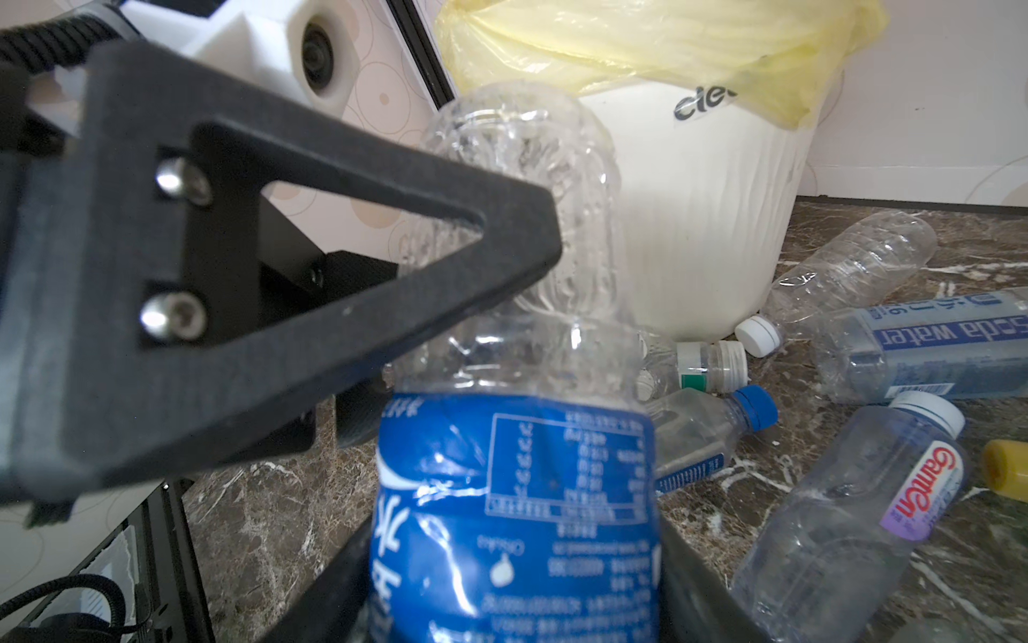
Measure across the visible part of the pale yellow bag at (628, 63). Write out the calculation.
True span ≈ 22.9 cm
Edges: (445, 63), (841, 63)
Span in the image = 841 - 445 = 396 px
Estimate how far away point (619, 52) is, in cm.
17.1
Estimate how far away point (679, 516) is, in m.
0.275
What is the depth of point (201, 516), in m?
0.467
